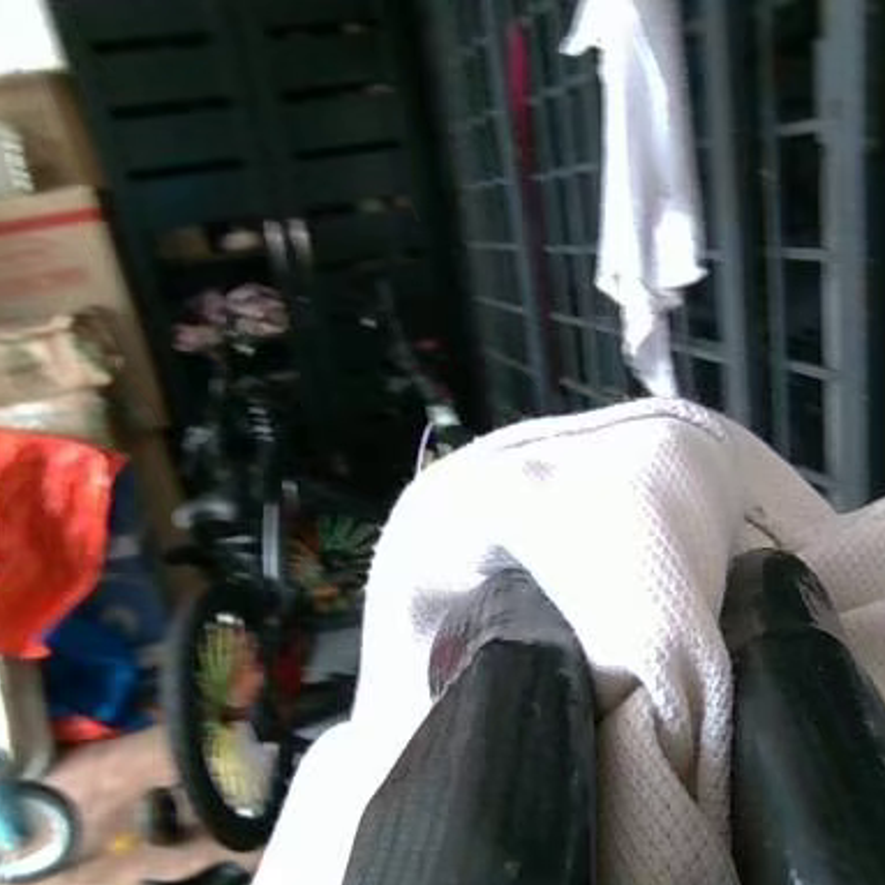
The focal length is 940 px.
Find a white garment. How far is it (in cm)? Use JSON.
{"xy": [648, 253], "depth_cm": 104.3}
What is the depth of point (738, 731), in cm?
6.7
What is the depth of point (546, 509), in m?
0.08
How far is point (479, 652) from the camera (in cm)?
7.1
